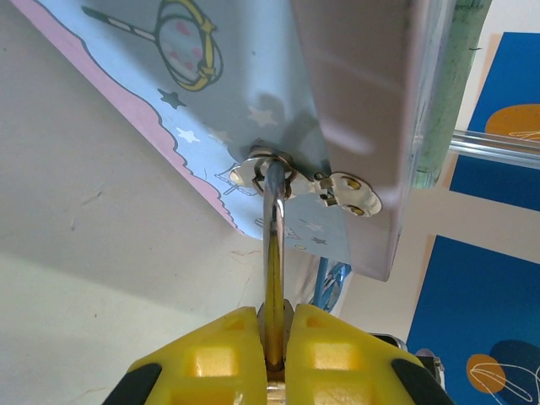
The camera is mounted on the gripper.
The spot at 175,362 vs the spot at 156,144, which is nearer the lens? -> the spot at 175,362
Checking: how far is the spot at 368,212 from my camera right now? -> 9.4cm
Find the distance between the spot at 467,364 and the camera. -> 59.0cm
